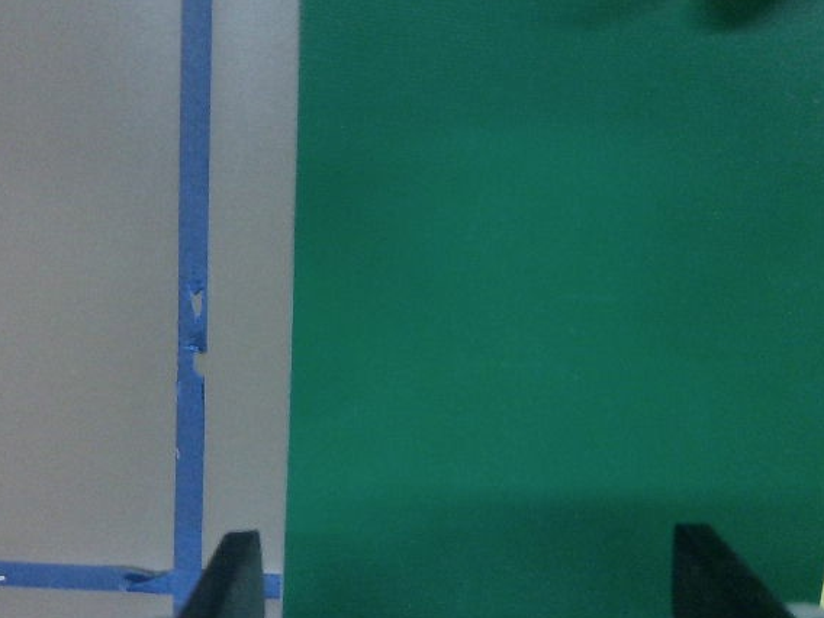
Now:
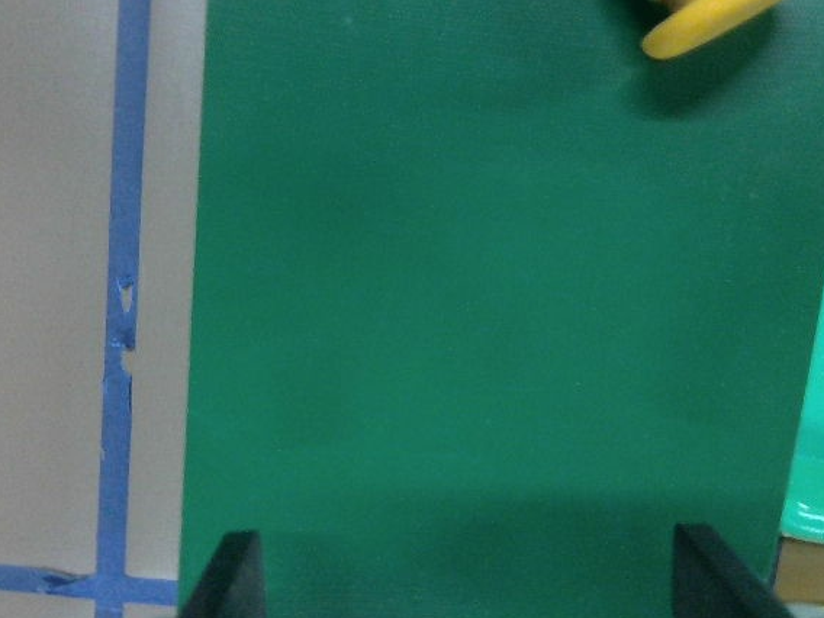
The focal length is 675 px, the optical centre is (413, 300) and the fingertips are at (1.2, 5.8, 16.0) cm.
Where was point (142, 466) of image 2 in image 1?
[218, 465]
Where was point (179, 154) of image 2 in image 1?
[244, 154]
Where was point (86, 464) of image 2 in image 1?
[162, 465]
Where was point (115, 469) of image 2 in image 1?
[190, 468]
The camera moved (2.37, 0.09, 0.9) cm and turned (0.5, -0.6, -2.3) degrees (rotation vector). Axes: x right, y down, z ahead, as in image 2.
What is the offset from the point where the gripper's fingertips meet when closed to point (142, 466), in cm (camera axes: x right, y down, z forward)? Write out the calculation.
Match in image 1: (218, 465)
Lens distortion: small
With the camera's turn undone = (218, 465) rotated by (-0.5, 0.6, 2.3) degrees = (219, 463)
Disparity in x = 219 − 142 = 77 px
Pixels from centre = 219 − 413 = -194 px
Depth = (focal length × move right − pixels from centre × move ahead) ÷ disparity = (675 × 2.37 − (-194) × 0.9) ÷ 77 = (1599.75 − (-174.6)) ÷ 77 = 1774.35 ÷ 77 = 23.0 cm
Right of the camera = (x − centre x) × depth ÷ focal length = (142 − 413) × 23.0 ÷ 675 = -9.2 cm
Down from the camera = (y − centre y) × depth ÷ focal length = (466 − 300) × 23.0 ÷ 675 = 5.7 cm
Offset = (right, down, depth) − fingertips = (-9.2, 5.7, 23.0) − (1.2, 5.8, 16.0) = (-10.4, -0.1, 7.0) cm
Would the fingertips close on that exact spot? no
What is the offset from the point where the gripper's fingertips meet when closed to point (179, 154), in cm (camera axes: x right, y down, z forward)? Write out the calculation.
Match in image 1: (244, 154)
Lens distortion: small
With the camera's turn undone = (244, 154) rotated by (-0.5, 0.6, 2.3) degrees = (258, 154)
Disparity in x = 258 − 179 = 79 px
Pixels from centre = 258 − 413 = -155 px
Depth = (focal length × move right − pixels from centre × move ahead) ÷ disparity = (675 × 2.37 − (-155) × 0.9) ÷ 79 = (1599.75 − (-139.5)) ÷ 79 = 1739.25 ÷ 79 = 22.0 cm
Right of the camera = (x − centre x) × depth ÷ focal length = (179 − 413) × 22.0 ÷ 675 = -7.6 cm
Down from the camera = (y − centre y) × depth ÷ focal length = (154 − 300) × 22.0 ÷ 675 = -4.8 cm
Offset = (right, down, depth) − fingertips = (-7.6, -4.8, 22.0) − (1.2, 5.8, 16.0) = (-8.8, -10.6, 6.0) cm
Would the fingertips close on that exact spot? no
